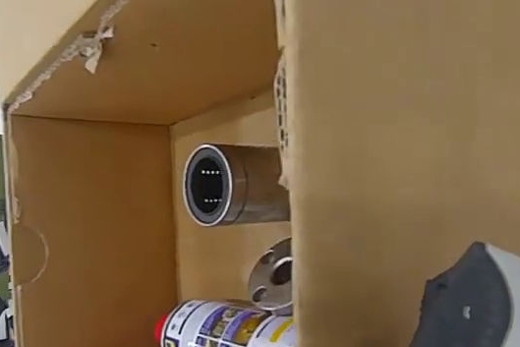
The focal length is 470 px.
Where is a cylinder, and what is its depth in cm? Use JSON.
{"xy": [211, 174], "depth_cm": 29.4}
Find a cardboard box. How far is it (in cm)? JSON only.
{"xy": [433, 44], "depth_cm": 11.9}
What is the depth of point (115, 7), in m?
0.215
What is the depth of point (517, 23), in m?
0.121
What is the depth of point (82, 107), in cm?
36.0
